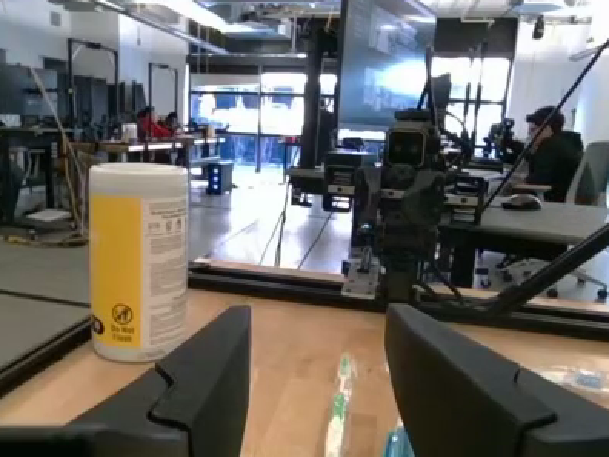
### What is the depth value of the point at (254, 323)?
67 cm

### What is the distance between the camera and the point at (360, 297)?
75 cm

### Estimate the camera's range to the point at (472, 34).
530 cm

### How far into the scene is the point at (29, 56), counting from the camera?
541 cm

